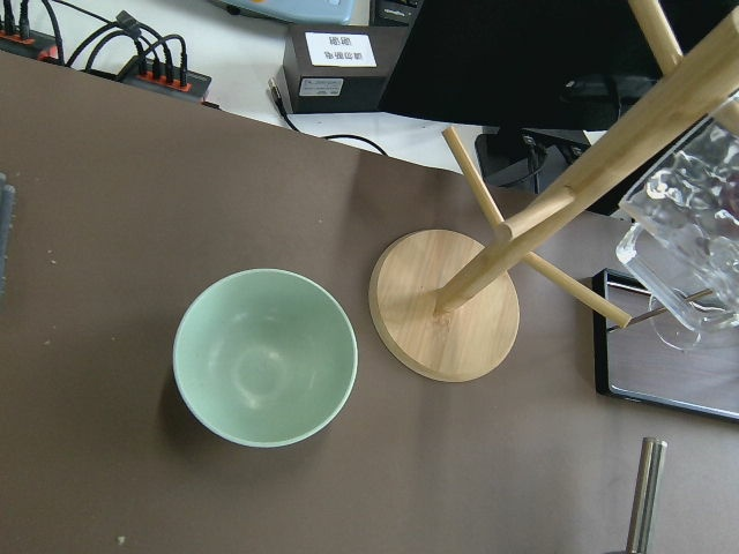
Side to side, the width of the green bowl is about 133 mm.
